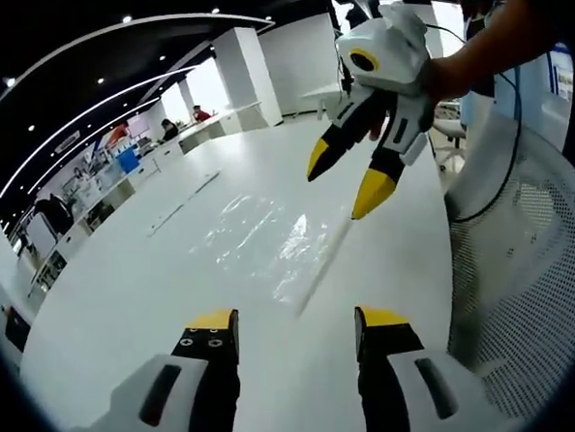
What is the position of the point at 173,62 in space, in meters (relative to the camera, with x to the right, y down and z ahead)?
(-3.123, -4.119, 3.703)

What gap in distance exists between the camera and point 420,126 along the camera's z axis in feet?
0.465

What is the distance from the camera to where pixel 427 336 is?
132mm

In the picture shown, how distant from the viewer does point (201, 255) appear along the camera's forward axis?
1.046ft

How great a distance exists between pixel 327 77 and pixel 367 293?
15.671 feet

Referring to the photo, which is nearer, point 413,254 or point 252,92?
point 413,254

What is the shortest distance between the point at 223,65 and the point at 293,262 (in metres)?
5.004

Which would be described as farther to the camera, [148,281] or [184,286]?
[148,281]

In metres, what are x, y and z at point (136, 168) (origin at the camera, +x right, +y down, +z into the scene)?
(-1.753, -0.548, 1.857)

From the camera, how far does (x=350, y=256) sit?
239 millimetres

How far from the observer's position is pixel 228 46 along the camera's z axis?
10.465 ft

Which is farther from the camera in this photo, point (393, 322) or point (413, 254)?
point (413, 254)

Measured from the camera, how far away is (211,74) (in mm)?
4235

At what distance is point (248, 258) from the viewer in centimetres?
28.6

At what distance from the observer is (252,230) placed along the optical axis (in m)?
0.336

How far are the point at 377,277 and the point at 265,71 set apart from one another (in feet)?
15.993

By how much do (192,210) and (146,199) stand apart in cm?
41.2
